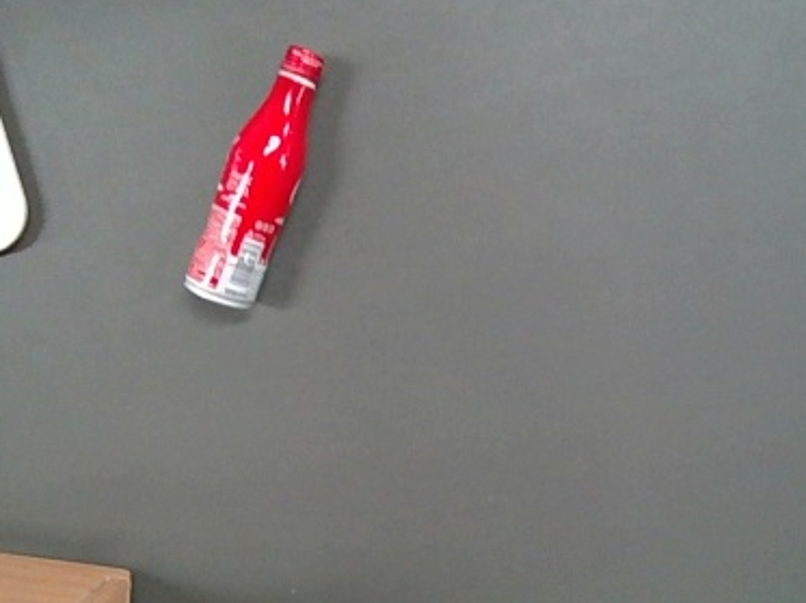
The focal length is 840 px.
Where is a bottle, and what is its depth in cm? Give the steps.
Position in the image: (262, 169)
Endpoints: (216, 302), (306, 49)
Size in the image = √((306 - 216)² + (302 - 49)²) = 269 px
Physical size ≈ 19.0 cm
Depth = focal length × physical size / size in the image = 840 × 19.0 / 269 = 59.3 cm
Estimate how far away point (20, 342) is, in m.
0.645
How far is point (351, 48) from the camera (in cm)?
61.0
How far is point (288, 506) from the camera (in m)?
0.662
